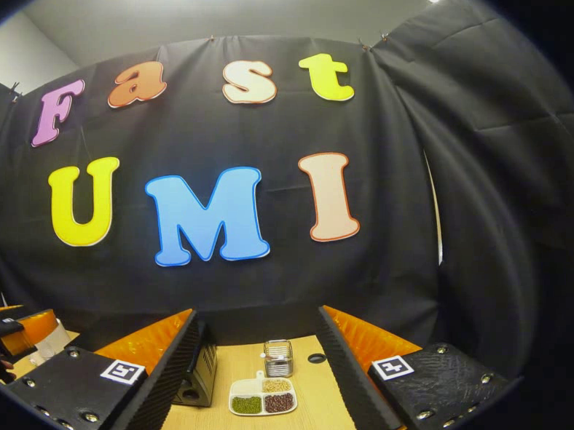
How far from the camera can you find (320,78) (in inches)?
29.23

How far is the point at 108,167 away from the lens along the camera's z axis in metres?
0.56

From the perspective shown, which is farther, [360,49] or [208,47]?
[360,49]

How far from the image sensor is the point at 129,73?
56.9 centimetres

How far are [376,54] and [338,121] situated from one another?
593 mm

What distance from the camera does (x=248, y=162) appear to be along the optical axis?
66.7cm

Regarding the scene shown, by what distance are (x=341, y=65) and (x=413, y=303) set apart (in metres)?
1.09

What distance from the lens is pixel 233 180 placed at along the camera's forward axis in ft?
2.13

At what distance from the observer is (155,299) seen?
603mm

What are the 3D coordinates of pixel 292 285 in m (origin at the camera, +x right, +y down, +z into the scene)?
(0.021, 0.246, 0.699)

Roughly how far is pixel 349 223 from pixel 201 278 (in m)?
0.49

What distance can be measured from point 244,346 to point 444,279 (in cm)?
78.6

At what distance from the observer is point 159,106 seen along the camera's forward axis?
0.60 m

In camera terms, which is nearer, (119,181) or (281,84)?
(119,181)

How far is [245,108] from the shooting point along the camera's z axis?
669 millimetres

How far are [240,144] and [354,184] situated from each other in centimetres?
38.8

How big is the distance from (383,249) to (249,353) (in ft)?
1.96

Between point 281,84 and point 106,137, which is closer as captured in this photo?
point 106,137

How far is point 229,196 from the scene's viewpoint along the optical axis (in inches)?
25.45

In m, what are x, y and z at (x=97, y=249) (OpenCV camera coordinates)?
(-0.579, 0.124, 0.552)

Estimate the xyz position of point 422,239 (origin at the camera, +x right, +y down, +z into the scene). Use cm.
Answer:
(51.0, 9.9, 77.4)
